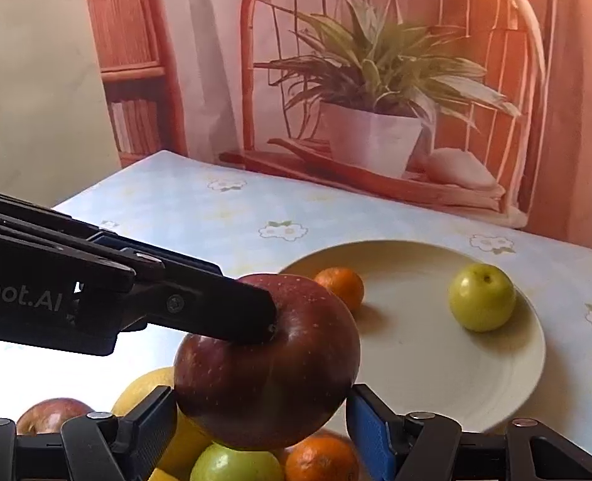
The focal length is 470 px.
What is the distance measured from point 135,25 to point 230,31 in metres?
0.190

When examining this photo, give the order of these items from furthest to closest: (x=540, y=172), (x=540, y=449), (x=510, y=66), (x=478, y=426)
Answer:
(x=540, y=172)
(x=510, y=66)
(x=478, y=426)
(x=540, y=449)

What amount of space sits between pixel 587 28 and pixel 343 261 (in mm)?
375

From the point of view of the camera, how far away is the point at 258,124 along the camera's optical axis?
694mm

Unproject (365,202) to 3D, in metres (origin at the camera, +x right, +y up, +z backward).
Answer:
(0.075, 0.042, -0.505)

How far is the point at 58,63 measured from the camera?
90.2 cm

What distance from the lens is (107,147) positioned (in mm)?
1038

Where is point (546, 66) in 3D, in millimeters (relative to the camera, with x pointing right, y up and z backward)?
(278, 197, -442)

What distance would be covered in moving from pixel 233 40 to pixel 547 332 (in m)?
0.551

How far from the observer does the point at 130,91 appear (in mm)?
772

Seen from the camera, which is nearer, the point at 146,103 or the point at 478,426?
the point at 478,426

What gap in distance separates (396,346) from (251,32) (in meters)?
0.491

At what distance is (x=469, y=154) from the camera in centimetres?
54.0

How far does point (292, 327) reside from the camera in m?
0.131

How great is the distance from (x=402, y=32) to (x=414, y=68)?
0.045m

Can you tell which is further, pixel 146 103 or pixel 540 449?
pixel 146 103

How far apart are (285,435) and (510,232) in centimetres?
39.3

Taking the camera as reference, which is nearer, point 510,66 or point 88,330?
point 88,330

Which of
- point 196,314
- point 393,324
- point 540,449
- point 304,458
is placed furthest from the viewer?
point 393,324

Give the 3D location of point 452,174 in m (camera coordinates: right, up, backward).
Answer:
(0.196, 0.085, -0.562)

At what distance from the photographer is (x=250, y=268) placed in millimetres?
403

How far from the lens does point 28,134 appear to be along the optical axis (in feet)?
3.093

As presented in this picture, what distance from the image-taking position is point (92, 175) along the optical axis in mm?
1054
